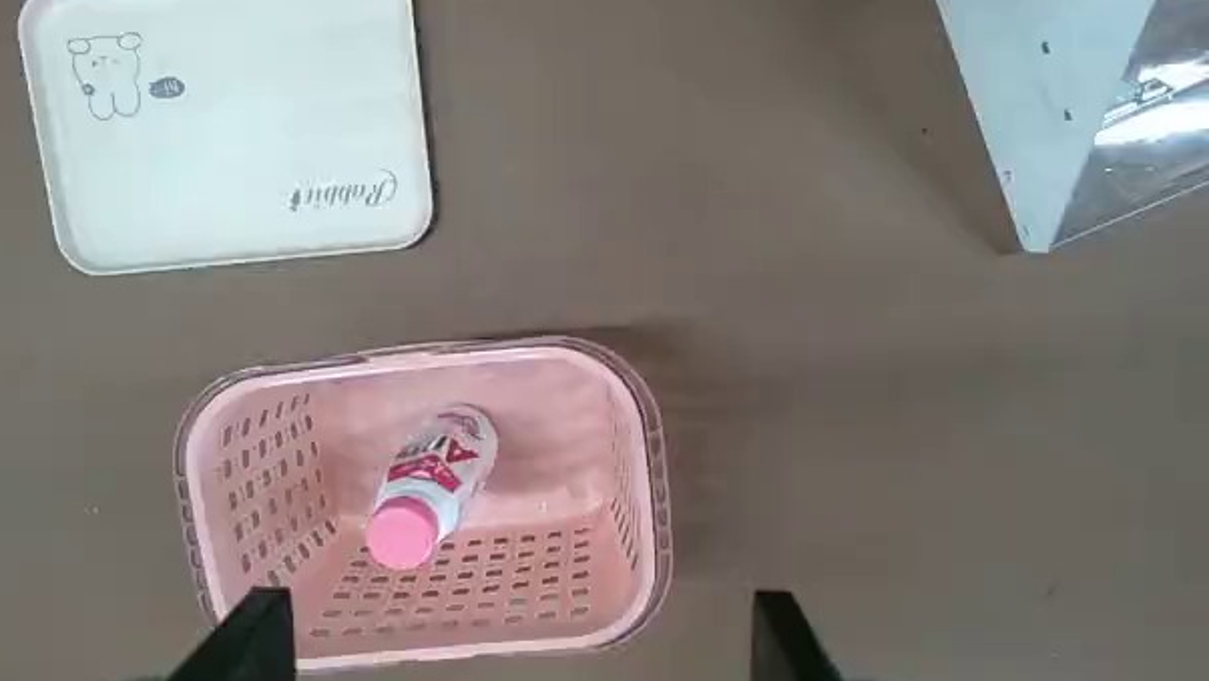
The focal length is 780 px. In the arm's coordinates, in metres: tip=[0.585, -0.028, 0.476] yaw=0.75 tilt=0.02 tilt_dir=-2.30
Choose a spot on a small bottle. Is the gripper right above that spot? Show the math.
Small bottle: at (434, 477)
Where the gripper would land: (577, 368)
Error right in the image ≈ -0.090 m
Error up in the image ≈ -0.070 m
Image right, in the arm's axes = (cos(yaw), sin(yaw)) = (cos(0.75), sin(0.75)) = (0.732, 0.682)
Image up, in the arm's axes = (-sin(yaw), cos(yaw)) = (-0.682, 0.732)
Move = error right × image right + error up × image up = -0.090 × (0.732, 0.682) + (-0.070) × (-0.682, 0.732) = (-0.018, -0.113) m
Target = tip + move = (0.585, -0.028) + (-0.018, -0.113) = (0.567, -0.141) m
Distance to move = √((-0.018)² + (-0.113)²) = 0.114 m
Lined up (within 0.02 m)? 0.114 ≥ 0.02, so no
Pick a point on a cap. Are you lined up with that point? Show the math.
Cap: at (402, 533)
Where the gripper would land: (577, 368)
Error right in the image ≈ -0.099 m
Error up in the image ≈ -0.089 m
Image right, in the arm's axes = (cos(yaw), sin(yaw)) = (cos(0.75), sin(0.75)) = (0.732, 0.682)
Image up, in the arm's axes = (-sin(yaw), cos(yaw)) = (-0.682, 0.732)
Move = error right × image right + error up × image up = -0.099 × (0.732, 0.682) + (-0.089) × (-0.682, 0.732) = (-0.012, -0.133) m
Target = tip + move = (0.585, -0.028) + (-0.012, -0.133) = (0.573, -0.161) m
Distance to move = √((-0.012)² + (-0.133)²) = 0.134 m
Lined up (within 0.02 m)? 0.134 ≥ 0.02, so no
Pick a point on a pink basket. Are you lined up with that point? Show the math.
Pink basket: at (559, 557)
Where the gripper would land: (577, 368)
Error right in the image ≈ -0.019 m
Error up in the image ≈ -0.163 m
Image right, in the arm's axes = (cos(yaw), sin(yaw)) = (cos(0.75), sin(0.75)) = (0.732, 0.682)
Image up, in the arm's axes = (-sin(yaw), cos(yaw)) = (-0.682, 0.732)
Move = error right × image right + error up × image up = -0.019 × (0.732, 0.682) + (-0.163) × (-0.682, 0.732) = (0.097, -0.132) m
Target = tip + move = (0.585, -0.028) + (0.097, -0.132) = (0.682, -0.160) m
Distance to move = √(0.097² + (-0.132)²) = 0.164 m
Lined up (within 0.02 m)? 0.164 ≥ 0.02, so no
